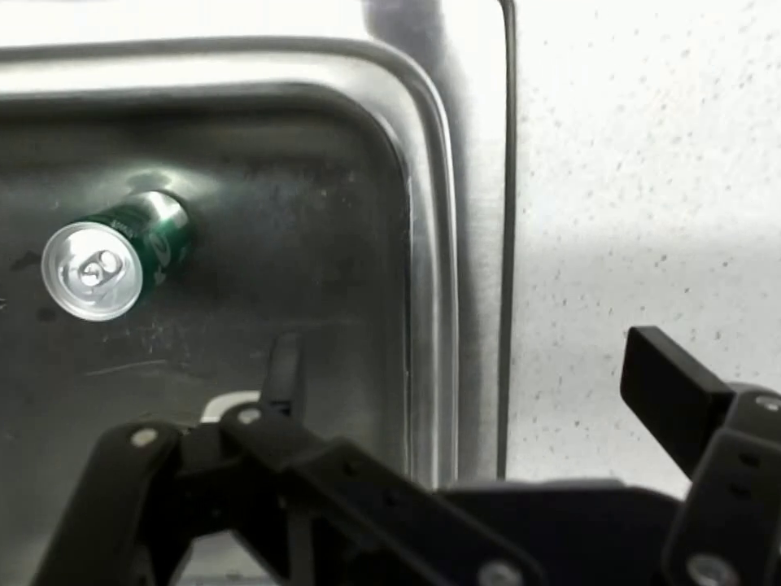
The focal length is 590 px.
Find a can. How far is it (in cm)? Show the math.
Pixel: (114, 253)
Opposite edges: (97, 212), (140, 298)
Size in the image = sqrt((140 - 97)^2 + (298 - 212)^2) = 96 px
True size: about 5.1 cm
Distance from the camera = focal length * true size / size in the image = 590 * 5.1 / 96 = 31.3 cm
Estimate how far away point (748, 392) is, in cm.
11.8
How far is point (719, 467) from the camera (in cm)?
8.8
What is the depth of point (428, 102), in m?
0.269
